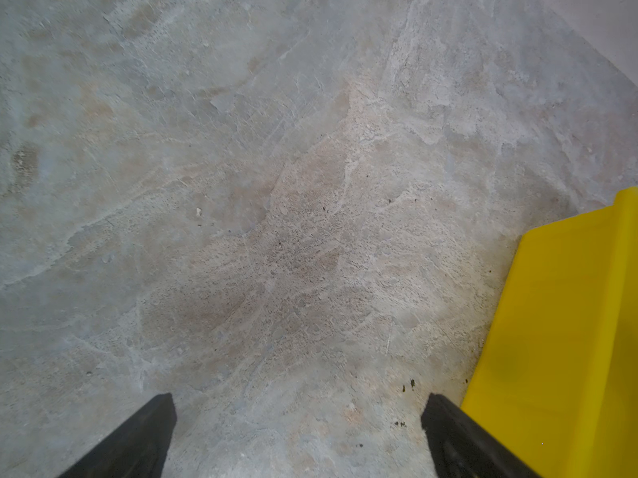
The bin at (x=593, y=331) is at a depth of 15.8 centimetres.
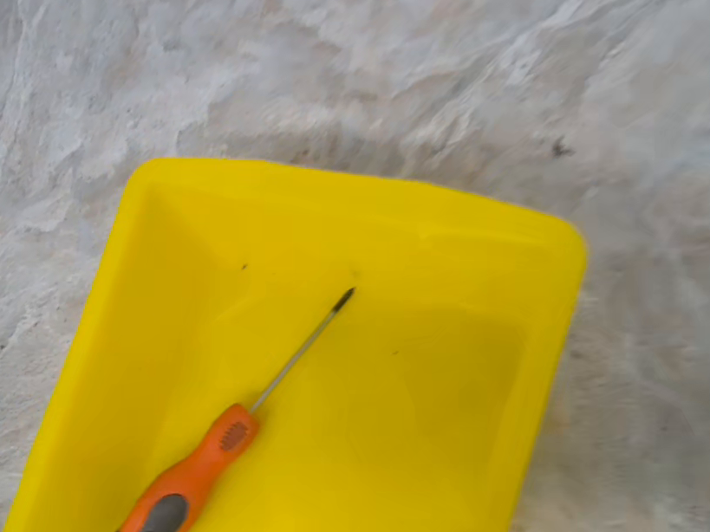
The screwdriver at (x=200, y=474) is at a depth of 24.9 centimetres.
